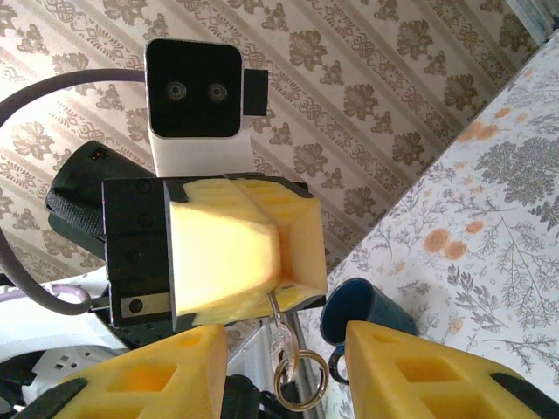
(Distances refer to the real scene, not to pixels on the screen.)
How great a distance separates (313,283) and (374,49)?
2.015 feet

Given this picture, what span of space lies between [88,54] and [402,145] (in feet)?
1.908

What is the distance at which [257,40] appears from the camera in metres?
0.579

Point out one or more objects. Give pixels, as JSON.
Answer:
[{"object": "key", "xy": [279, 327]}, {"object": "ring", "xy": [278, 381]}]

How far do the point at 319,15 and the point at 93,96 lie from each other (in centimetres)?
41.1

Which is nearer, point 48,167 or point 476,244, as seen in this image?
point 476,244

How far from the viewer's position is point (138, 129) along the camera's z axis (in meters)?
0.604

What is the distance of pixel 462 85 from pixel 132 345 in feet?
2.264

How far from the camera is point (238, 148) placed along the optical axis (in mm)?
169

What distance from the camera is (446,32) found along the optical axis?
61.1 cm

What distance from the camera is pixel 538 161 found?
42.7 cm

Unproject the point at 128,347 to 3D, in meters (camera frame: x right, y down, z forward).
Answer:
(-0.126, 0.114, 0.279)

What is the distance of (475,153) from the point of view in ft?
1.743

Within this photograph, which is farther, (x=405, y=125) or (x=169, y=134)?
(x=405, y=125)

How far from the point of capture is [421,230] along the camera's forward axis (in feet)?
1.718

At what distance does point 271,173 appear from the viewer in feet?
2.157

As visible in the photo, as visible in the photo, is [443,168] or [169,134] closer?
[169,134]

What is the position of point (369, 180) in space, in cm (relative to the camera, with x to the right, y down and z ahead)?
(17.5, -5.8, 68.7)
